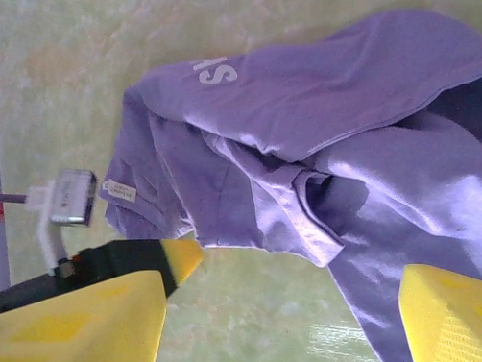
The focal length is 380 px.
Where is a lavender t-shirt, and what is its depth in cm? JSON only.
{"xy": [349, 129], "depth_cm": 23.1}
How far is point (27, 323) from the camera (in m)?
0.067
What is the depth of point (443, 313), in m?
0.071
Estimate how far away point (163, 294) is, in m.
0.095
